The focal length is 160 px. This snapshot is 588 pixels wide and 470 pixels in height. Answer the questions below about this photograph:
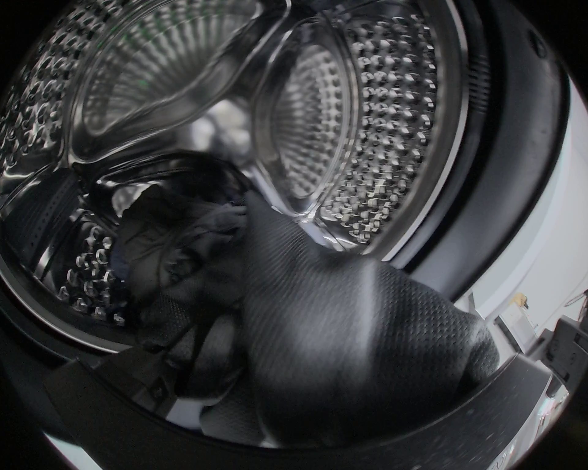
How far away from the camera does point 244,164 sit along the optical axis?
222 mm

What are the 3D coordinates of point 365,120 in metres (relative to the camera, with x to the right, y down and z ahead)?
(0.132, -0.211, 0.236)

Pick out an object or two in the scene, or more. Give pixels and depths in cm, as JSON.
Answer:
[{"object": "drum", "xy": [342, 121], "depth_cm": 27.2}]

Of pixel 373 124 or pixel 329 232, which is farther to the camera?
pixel 329 232

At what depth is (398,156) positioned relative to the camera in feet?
0.672

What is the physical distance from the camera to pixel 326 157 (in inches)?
12.57

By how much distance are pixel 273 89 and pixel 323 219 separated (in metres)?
0.272

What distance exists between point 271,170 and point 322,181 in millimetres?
140

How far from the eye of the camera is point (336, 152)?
0.309 metres

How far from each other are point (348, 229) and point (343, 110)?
244 mm

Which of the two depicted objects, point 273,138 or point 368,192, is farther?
point 368,192

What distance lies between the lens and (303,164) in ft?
0.962

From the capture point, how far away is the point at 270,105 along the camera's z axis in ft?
0.572

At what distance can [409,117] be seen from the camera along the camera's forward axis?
0.161 metres

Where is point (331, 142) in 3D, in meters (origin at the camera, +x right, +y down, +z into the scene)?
(0.081, -0.195, 0.300)

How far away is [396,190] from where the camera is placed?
21.9 cm

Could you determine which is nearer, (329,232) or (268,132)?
(268,132)

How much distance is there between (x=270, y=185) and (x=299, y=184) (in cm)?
7.1
